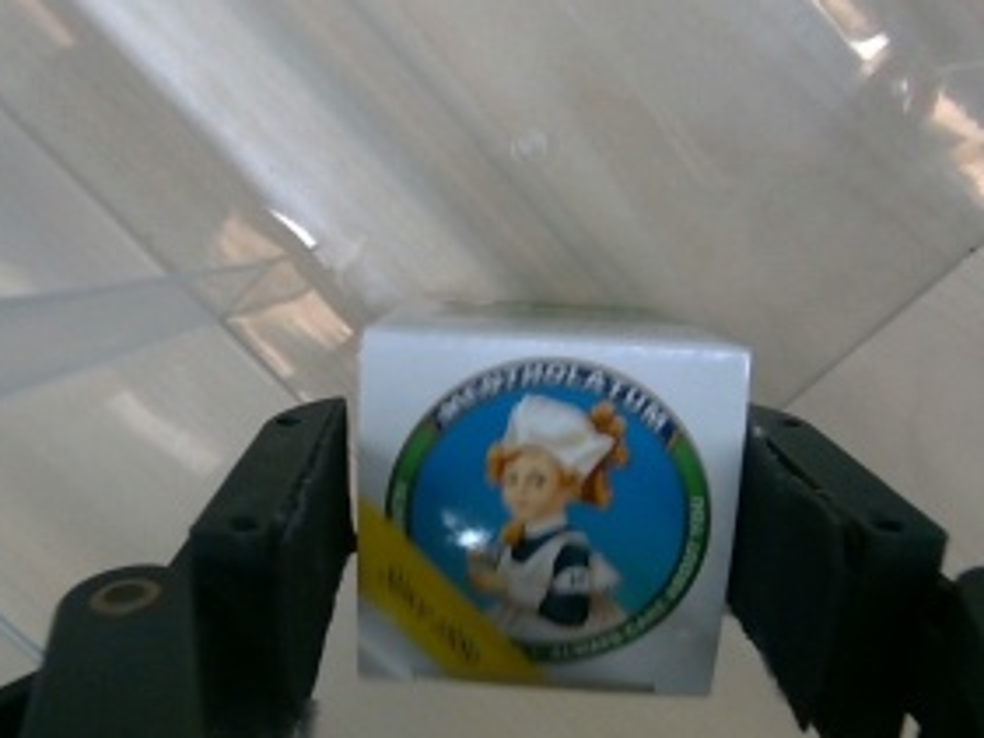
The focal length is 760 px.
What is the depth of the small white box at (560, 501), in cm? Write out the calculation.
Real size: about 3.8 cm
Opposite edges: (351, 489), (732, 512)
Size in pixels = sqrt((732 - 351)^2 + (512 - 489)^2) = 382 px
Distance from the camera = focal length * real size / size in pixels = 760 * 3.8 / 382 = 7.6 cm
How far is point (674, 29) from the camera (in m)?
0.14
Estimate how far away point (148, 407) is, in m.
0.16
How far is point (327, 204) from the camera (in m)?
0.15
